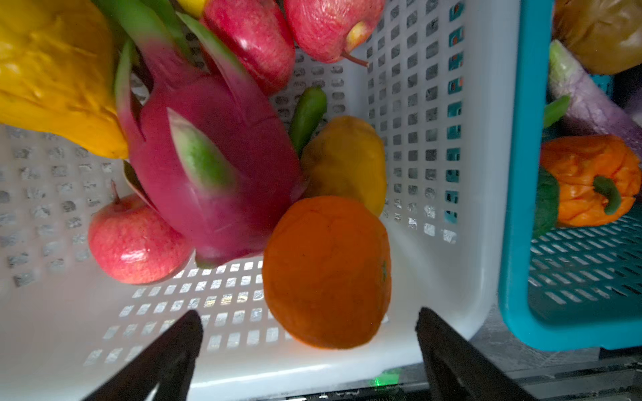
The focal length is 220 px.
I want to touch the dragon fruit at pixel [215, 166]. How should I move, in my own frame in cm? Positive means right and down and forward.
[-3.7, -5.6, +2.6]
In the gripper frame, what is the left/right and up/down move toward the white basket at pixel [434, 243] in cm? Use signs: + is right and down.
[+7.5, -0.4]
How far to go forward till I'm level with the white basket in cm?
4.4
